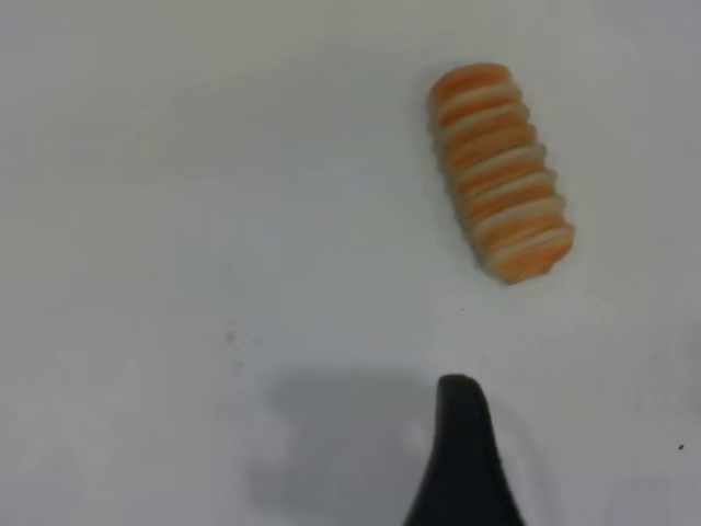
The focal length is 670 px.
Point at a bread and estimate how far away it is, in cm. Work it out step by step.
Position in the image: (509, 205)
Opposite edges: (464, 67), (534, 276)
Size in the image = √((534 - 464)² + (276 - 67)²) = 220 px
Physical size ≈ 14.7 cm
Distance from the camera = focal length × physical size / size in the image = 670 × 14.7 / 220 = 44.8 cm
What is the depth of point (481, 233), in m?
0.43
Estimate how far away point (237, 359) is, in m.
0.45
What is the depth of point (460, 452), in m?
0.10
